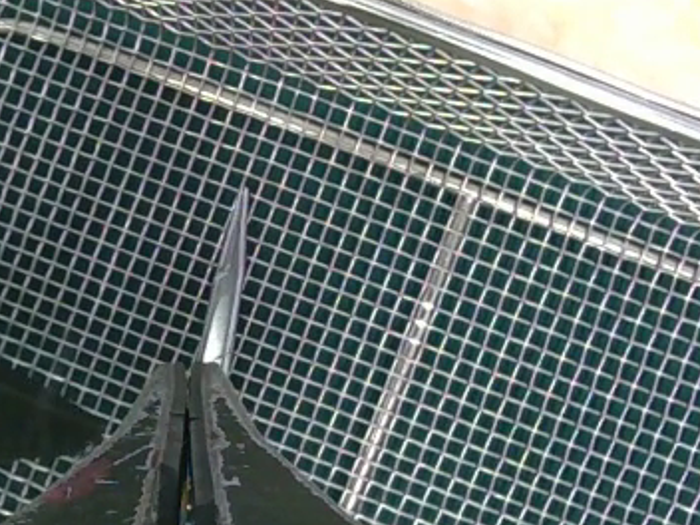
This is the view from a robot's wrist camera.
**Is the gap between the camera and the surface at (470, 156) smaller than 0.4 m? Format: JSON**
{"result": true}

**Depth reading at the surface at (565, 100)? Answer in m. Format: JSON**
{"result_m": 0.188}

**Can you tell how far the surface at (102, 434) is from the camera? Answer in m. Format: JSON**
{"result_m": 0.211}

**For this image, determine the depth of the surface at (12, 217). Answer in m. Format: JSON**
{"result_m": 0.224}

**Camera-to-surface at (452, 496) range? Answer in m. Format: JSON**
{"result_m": 0.234}

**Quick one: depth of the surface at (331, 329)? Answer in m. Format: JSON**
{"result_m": 0.232}

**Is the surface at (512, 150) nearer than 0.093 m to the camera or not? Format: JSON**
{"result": false}

